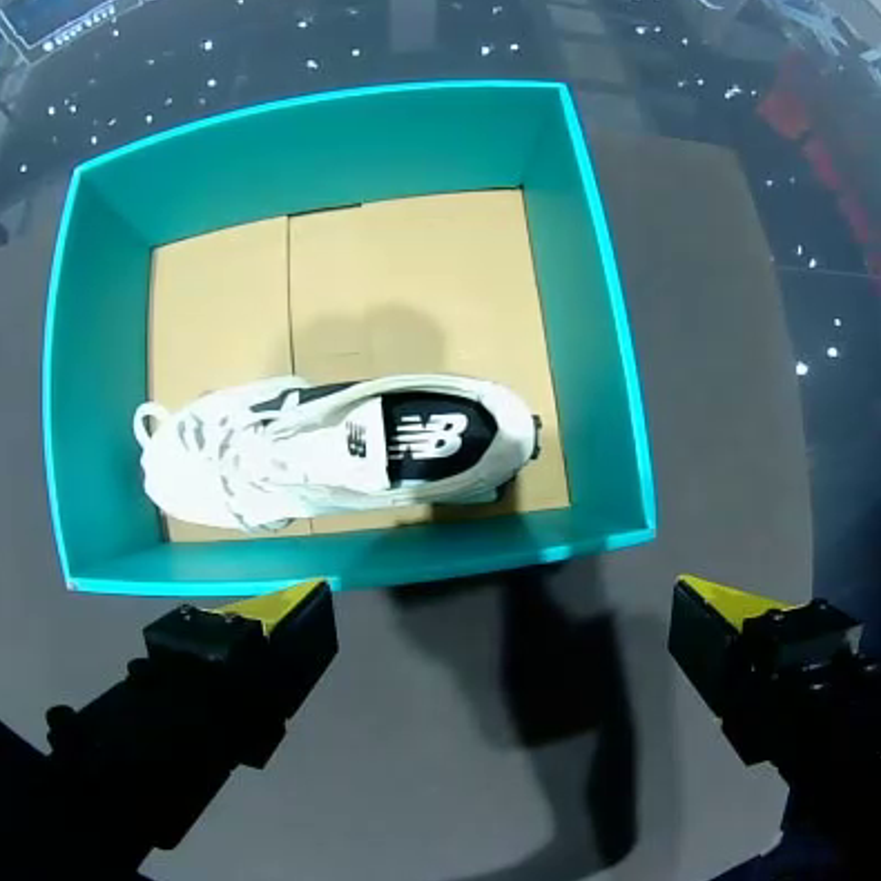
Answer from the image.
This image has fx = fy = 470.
Prompt: In this image, would the shoe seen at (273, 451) be right or left of the black insole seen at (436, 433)?
Response: left

Prompt: In the wrist camera image, which vertical direction is the black insole from the teal shoebox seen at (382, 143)? Reply with down or up.
Response: down

Prompt: Picture-wise, does getting the shoe to the teal shoebox require moving it down or up?
Response: up

Prompt: Is the shoe less than 5 inches wide? (yes/no)
Response: Yes.

